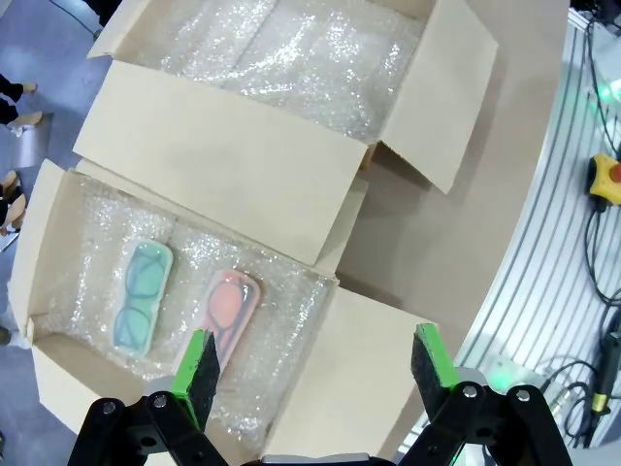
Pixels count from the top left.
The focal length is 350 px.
What distance is pixel <599, 287> from the camera at? Roughly is fine.
53 centimetres.

Check: pixel <72, 121> nearer than 300 centimetres to camera? (Y/N)
Y.

How much distance lies between pixel <104, 212> and pixel <239, 403>, point to point? Roughly is fine.
34 centimetres.

Could you work out the distance between pixel <231, 398> and pixel <599, 287>? Roughly is fine.
70 centimetres.

How far away does pixel <533, 158> sit from the point where this was shot? Roughly is fine.
41 centimetres.

Need depth of pixel <239, 403> from the camera. Roughly is fine.
43 centimetres.

